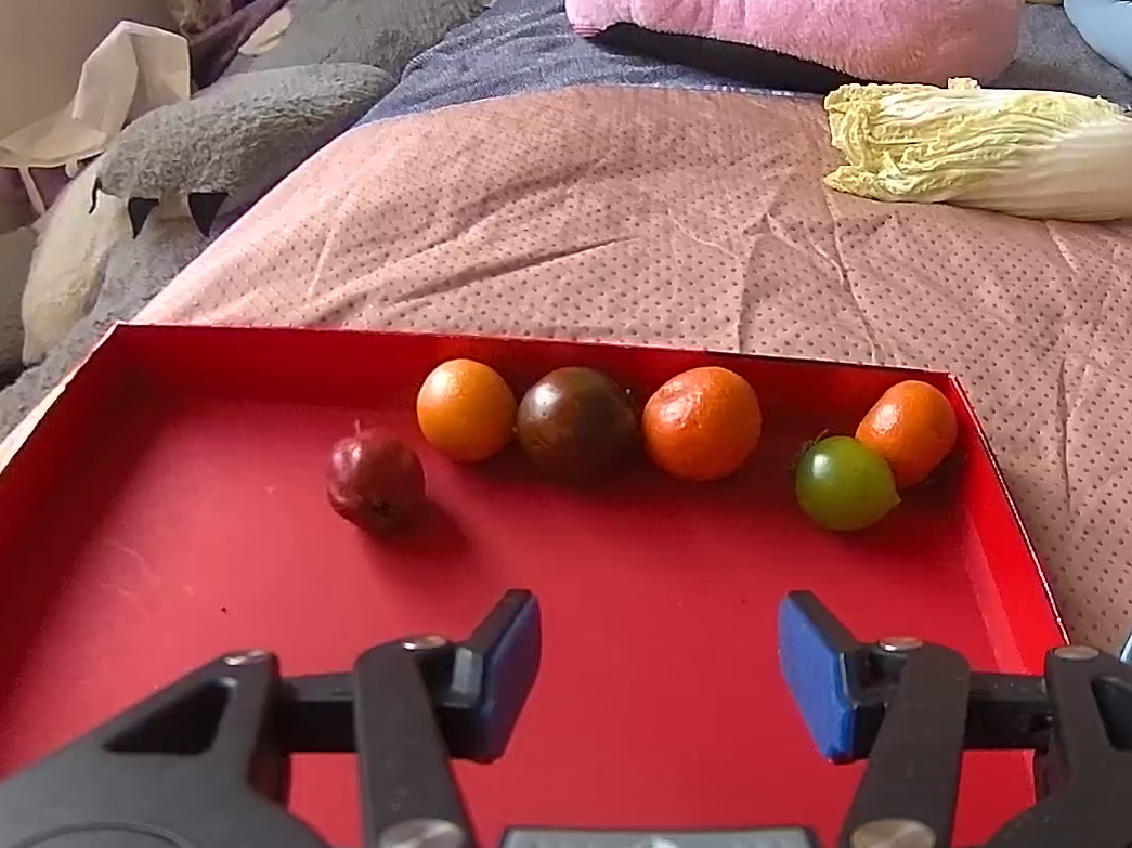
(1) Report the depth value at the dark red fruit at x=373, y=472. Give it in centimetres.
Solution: 23.2 cm
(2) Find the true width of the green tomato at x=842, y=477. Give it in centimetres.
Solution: 3.1 cm
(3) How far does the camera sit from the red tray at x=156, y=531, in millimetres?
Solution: 235 mm
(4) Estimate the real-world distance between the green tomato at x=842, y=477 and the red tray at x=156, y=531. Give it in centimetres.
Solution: 23.2 cm
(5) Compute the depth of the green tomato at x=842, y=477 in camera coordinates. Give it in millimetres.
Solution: 253 mm
